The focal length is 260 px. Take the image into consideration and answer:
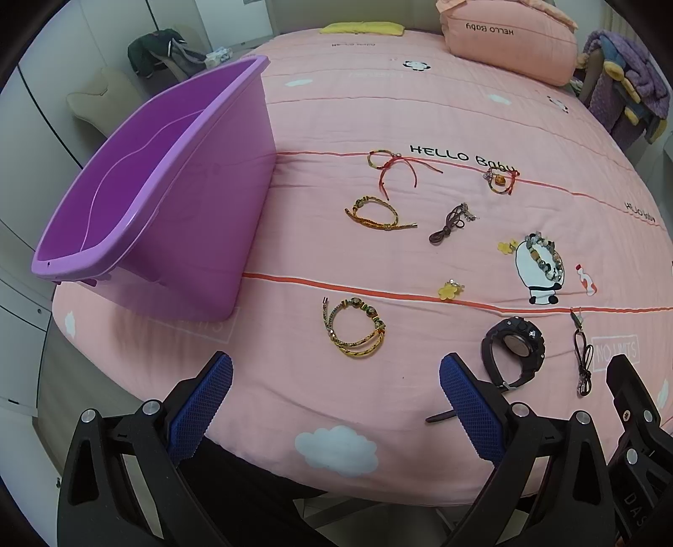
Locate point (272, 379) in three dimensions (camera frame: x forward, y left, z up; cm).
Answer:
(24.0, 6.5, -9.7)

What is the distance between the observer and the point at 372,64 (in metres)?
0.62

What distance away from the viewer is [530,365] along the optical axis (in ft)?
0.63

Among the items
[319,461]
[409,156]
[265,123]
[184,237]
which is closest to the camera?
[184,237]

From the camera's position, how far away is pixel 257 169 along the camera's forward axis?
30.7 centimetres

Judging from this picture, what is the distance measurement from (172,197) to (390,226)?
23.8 cm

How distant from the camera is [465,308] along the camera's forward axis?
24.7 cm

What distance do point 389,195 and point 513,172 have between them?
0.803 ft

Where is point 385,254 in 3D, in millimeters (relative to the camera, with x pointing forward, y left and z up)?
(286, -54, 31)

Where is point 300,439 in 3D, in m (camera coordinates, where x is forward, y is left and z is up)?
(0.213, 0.035, -0.151)

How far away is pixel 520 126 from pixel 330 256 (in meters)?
0.58

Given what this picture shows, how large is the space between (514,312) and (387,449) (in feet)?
0.65

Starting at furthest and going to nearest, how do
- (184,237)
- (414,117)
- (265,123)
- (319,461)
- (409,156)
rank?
(414,117)
(409,156)
(265,123)
(319,461)
(184,237)

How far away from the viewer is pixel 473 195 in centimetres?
32.5

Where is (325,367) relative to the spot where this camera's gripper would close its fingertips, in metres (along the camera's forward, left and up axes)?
(0.108, 0.011, -0.047)

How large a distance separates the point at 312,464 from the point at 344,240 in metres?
0.25

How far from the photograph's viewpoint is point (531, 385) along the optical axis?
0.650ft

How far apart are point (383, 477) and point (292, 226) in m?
0.30

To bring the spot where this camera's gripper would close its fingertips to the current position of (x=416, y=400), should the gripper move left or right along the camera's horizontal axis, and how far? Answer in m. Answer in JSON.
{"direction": "right", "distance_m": 0.073}

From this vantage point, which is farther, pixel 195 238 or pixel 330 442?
pixel 330 442

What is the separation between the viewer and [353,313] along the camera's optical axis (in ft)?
0.85

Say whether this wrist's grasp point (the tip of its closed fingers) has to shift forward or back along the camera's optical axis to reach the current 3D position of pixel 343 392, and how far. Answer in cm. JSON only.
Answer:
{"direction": "forward", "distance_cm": 9.5}

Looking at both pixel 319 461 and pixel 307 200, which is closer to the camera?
pixel 319 461

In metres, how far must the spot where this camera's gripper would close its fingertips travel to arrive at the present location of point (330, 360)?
0.12

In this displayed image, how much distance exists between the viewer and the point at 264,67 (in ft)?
0.75

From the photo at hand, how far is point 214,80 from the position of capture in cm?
27.2

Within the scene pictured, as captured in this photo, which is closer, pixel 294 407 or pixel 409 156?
pixel 294 407
